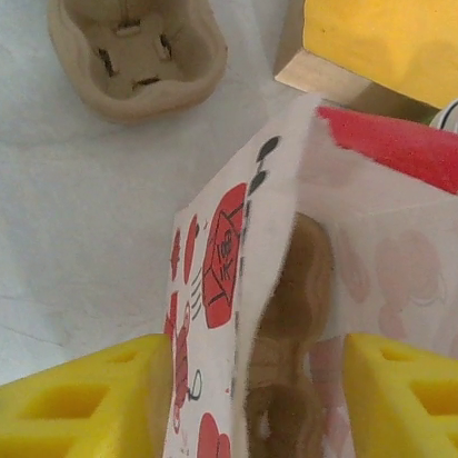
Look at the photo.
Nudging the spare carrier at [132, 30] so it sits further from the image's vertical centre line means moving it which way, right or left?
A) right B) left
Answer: B
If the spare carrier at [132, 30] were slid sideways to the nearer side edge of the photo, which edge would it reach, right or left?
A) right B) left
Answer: B
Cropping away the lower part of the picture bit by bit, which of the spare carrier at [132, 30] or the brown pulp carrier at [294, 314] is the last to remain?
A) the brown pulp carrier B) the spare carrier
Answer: B
